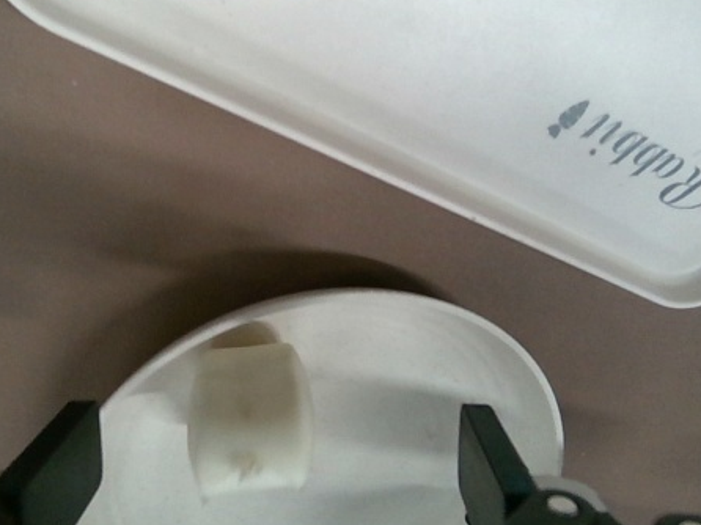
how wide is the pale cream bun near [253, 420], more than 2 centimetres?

Yes

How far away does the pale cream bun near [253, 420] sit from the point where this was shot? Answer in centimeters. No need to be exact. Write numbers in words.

Seventeen centimetres

